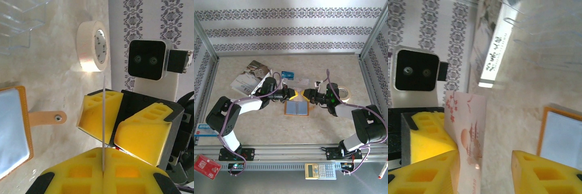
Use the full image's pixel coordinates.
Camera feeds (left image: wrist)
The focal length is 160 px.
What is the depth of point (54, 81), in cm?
27.6
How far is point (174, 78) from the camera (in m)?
0.17
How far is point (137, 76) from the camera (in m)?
0.18
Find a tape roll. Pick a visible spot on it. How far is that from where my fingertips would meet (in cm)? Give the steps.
Where the fingertips would meet: pixel (103, 156), depth ~ 9.4 cm
Tape roll: pixel (93, 46), depth ~ 33.9 cm
Ahead = object depth - fingertip depth = 33.9 - 9.4 = 24.5 cm
Right of the fingertips ~ -1.9 cm
Down from the fingertips ~ -14.6 cm
Straight-line distance = sqrt(ahead**2 + right**2 + down**2) = sqrt(24.5**2 + (-1.9)**2 + (-14.6)**2) = 28.6 cm
